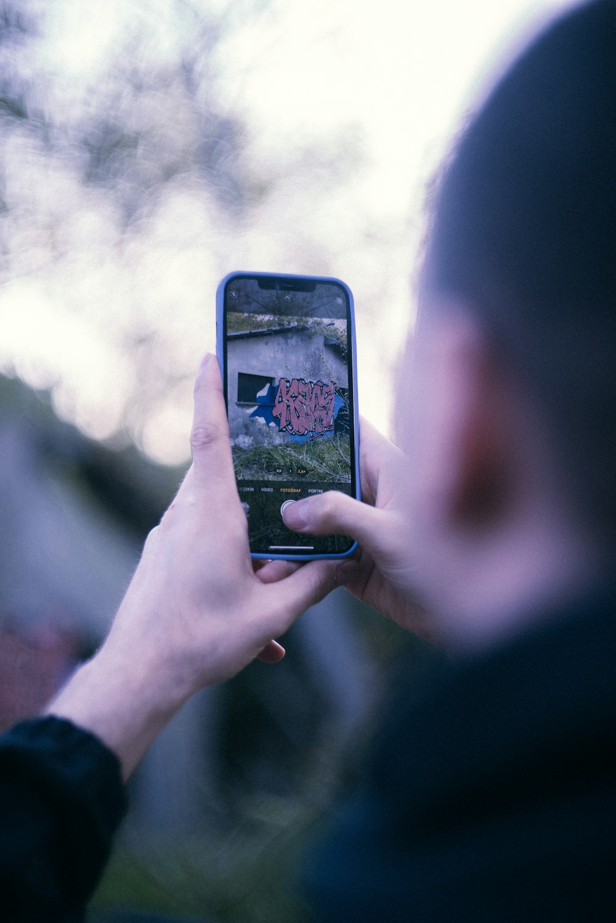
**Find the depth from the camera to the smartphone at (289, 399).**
About 424 millimetres

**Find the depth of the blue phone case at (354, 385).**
About 436 millimetres

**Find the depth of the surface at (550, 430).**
About 237 millimetres

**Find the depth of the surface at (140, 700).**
About 313 millimetres

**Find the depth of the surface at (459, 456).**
About 251 millimetres

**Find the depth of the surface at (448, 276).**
About 257 millimetres

